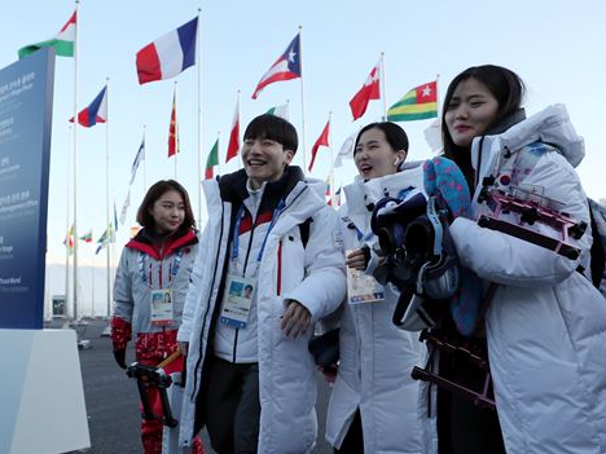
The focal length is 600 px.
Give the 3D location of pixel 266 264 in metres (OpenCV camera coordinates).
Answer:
(-0.15, 0.15, 2.45)

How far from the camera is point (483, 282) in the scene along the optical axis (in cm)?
175

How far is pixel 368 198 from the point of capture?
250 centimetres

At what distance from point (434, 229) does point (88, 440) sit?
12.6 ft

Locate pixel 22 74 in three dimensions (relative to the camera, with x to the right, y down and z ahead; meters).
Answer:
(-2.38, -1.30, 4.90)

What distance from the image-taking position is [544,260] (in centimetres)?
154

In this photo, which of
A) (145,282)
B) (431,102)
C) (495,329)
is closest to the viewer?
(495,329)

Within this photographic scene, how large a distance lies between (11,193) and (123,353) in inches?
81.7

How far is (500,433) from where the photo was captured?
175cm

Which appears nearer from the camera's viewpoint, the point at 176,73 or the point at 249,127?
the point at 249,127

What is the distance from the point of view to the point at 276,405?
7.51 ft

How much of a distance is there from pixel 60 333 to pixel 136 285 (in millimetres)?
1210

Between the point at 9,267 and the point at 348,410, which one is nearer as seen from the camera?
the point at 348,410

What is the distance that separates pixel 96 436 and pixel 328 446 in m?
1.96

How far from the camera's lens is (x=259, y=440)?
2.27m

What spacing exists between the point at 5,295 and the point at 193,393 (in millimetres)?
3008

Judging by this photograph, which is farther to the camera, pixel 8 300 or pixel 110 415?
pixel 110 415

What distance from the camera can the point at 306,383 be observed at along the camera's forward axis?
238cm

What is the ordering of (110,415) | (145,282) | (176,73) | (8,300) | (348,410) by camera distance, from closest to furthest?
(348,410) < (145,282) < (8,300) < (110,415) < (176,73)

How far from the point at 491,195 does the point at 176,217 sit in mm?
2422

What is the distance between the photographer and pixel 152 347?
141 inches

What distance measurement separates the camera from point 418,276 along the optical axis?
1.66m

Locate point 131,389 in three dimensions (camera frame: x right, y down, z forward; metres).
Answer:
(-2.31, 2.20, 7.92)
